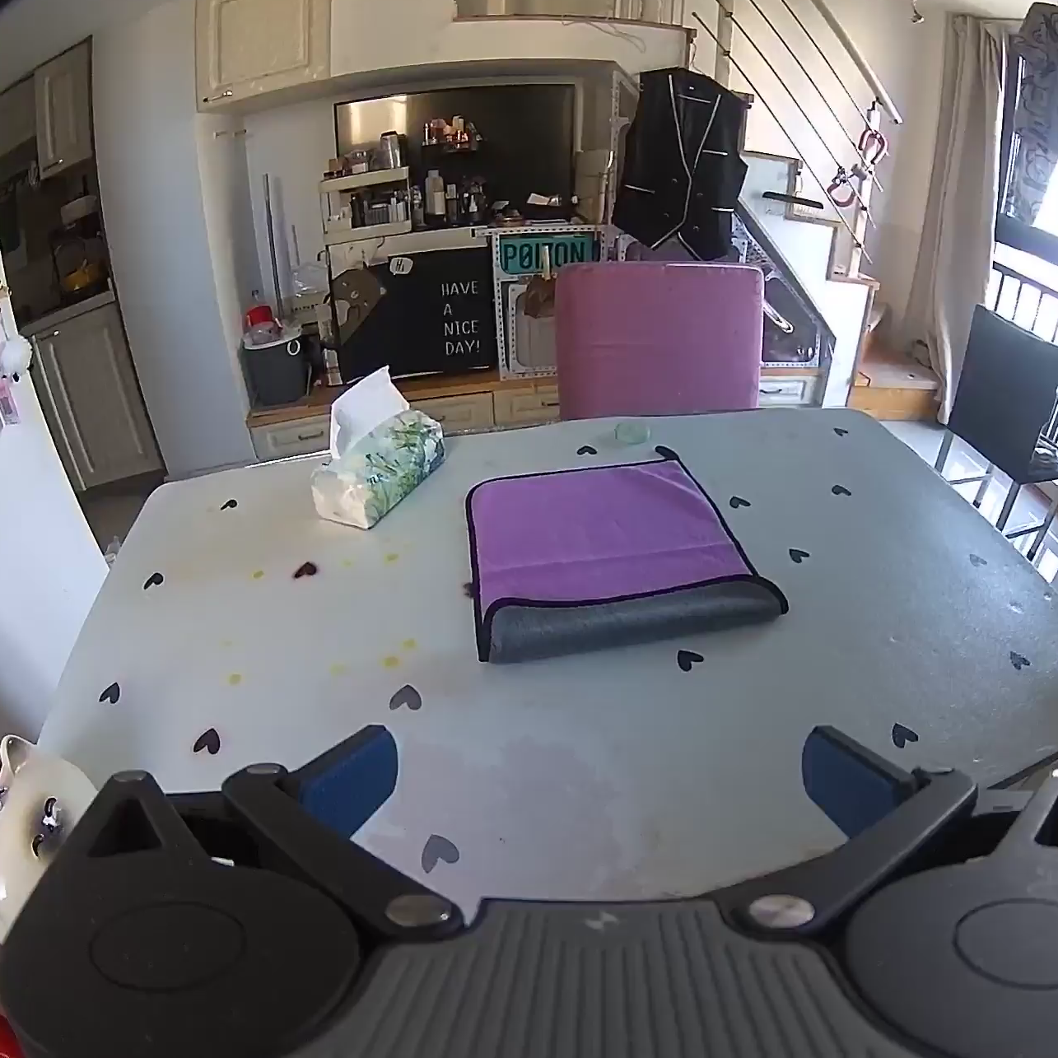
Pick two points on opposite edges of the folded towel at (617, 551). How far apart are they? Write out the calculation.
True size ≈ 29.9 cm
Edges: (471, 574), (733, 533)
Size in pixels = √((733 - 471)² + (574 - 533)²) = 265 px
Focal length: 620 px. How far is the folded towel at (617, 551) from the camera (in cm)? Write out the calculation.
Distance from the camera = focal length × true size / size in pixels = 620 × 29.9 / 265 = 70.0 cm
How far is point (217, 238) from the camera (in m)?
1.642
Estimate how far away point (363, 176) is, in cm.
168.2
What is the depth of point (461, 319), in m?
2.108
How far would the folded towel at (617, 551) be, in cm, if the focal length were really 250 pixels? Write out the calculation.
Distance from the camera = focal length × true size / size in pixels = 250 × 29.9 / 265 = 28.2 cm
